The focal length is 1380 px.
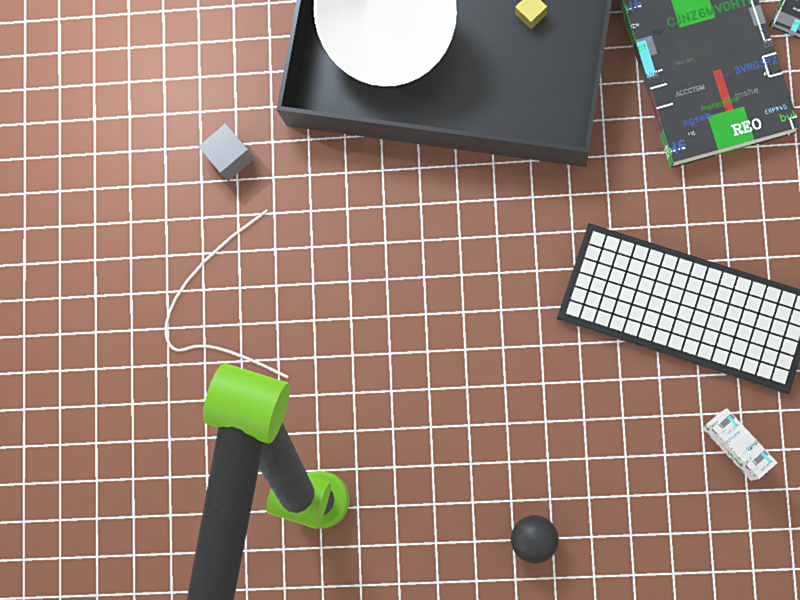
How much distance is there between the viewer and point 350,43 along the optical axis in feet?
5.934

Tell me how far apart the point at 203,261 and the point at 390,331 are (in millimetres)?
265

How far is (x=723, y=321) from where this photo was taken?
1730 millimetres

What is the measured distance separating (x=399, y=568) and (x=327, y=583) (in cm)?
9.3

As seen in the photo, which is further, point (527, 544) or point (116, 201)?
point (116, 201)

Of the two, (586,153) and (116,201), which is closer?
(586,153)

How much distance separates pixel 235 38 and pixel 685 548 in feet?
2.916

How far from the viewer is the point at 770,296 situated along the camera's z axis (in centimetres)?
172.6

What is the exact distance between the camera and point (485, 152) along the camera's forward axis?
180.2 centimetres

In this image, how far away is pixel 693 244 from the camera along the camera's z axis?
5.782 feet

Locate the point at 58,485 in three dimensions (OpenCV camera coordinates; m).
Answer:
(-0.443, 0.241, 1.793)

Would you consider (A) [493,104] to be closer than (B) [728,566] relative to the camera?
No

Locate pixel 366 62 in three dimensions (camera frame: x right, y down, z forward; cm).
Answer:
(-4.4, -31.0, 180.4)

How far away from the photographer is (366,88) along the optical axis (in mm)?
1833

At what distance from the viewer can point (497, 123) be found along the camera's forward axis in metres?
1.809

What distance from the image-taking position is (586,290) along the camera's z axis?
5.749 feet

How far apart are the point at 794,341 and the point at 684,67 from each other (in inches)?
14.75
